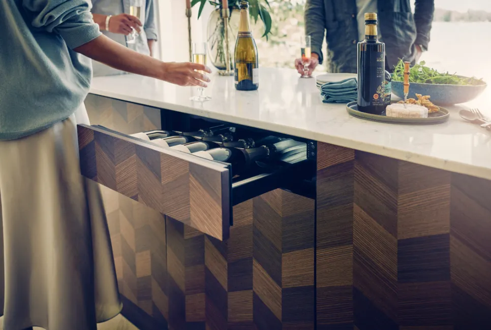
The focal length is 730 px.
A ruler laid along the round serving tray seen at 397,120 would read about 0.9 ft.
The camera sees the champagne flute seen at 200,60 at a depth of 8.3 ft.
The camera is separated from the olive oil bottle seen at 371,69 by 6.7 ft.
